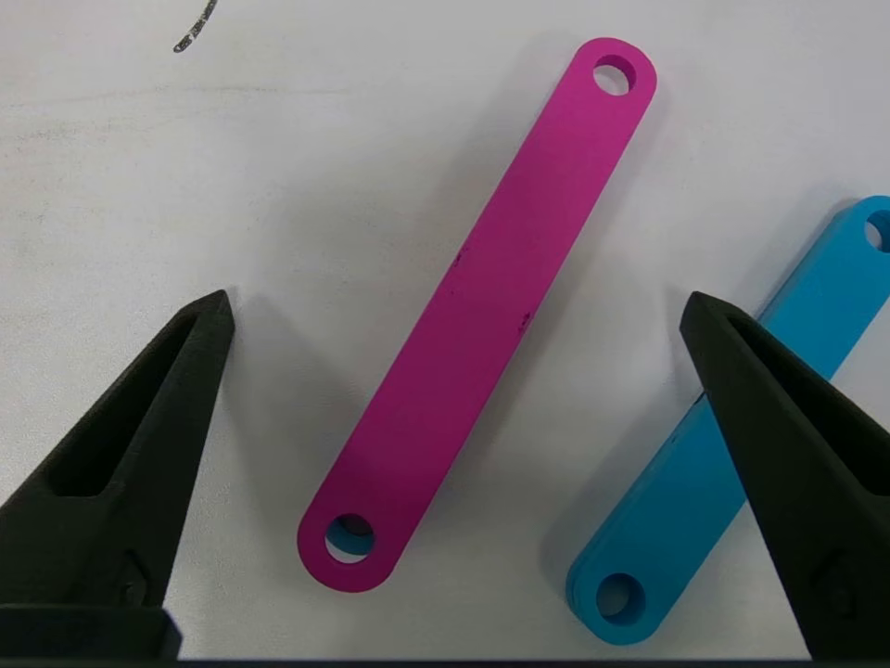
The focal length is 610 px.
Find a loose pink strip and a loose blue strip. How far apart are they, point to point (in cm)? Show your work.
Loose pink strip: at (477, 316), depth ≈ 12.1 cm
Loose blue strip: at (690, 484), depth ≈ 12.2 cm
Offset across the image ≈ 5.5 cm
Depth offset = 12.2 - 12.1 = 0.1 cm
Total distance = sqrt(offset across the image^2 + depth offset^2) = sqrt(5.5^2 + 0.1^2) = 5.5 cm
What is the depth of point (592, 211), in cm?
14.0
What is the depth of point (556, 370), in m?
0.13
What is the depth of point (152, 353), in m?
0.10
